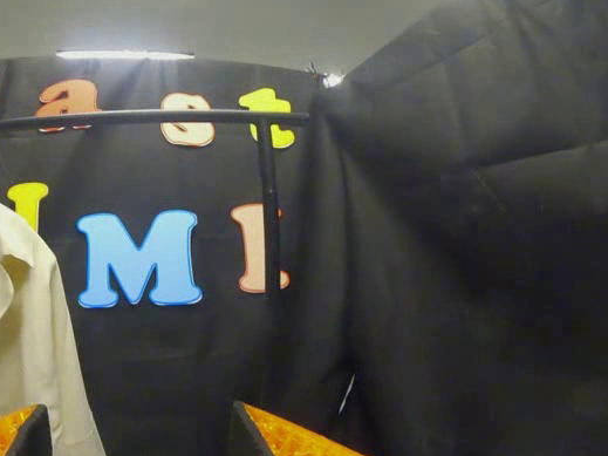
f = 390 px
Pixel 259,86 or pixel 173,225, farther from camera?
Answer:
Pixel 259,86
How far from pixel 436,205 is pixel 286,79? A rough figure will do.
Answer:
~3 feet
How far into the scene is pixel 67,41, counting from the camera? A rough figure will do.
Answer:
~7 feet
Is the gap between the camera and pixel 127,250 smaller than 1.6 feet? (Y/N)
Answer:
N
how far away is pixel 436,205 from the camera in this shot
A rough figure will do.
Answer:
~3 feet
